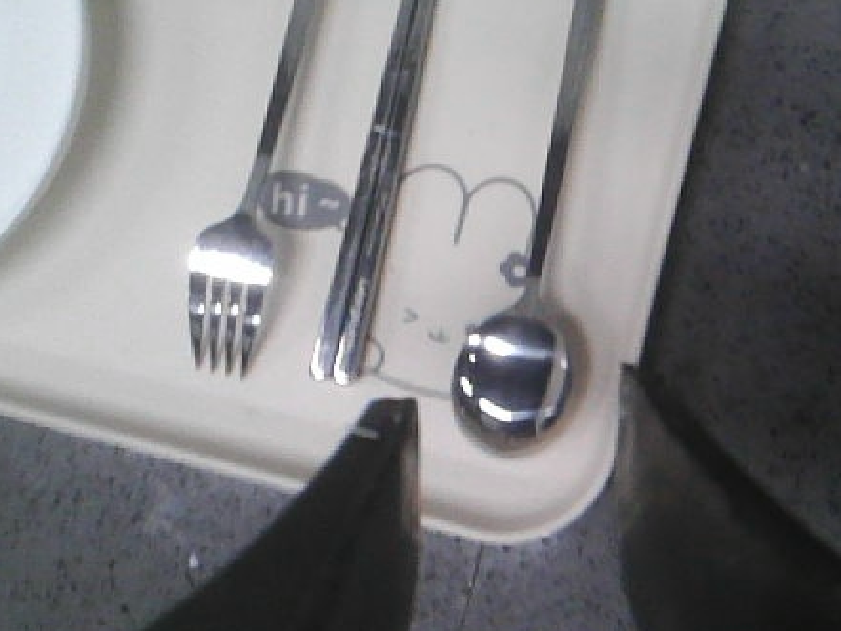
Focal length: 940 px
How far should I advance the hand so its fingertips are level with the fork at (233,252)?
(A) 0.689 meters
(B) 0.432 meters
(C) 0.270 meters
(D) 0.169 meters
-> (D) 0.169 meters
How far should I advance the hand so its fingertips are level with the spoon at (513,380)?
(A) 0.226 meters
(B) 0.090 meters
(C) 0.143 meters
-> (C) 0.143 meters
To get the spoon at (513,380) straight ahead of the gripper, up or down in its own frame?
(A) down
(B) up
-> (A) down
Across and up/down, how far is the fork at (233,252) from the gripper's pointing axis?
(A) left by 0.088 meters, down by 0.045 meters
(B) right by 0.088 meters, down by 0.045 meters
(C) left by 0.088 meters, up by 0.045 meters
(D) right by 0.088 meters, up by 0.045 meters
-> (A) left by 0.088 meters, down by 0.045 meters
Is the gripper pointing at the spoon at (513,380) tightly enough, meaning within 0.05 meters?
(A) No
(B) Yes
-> (A) No
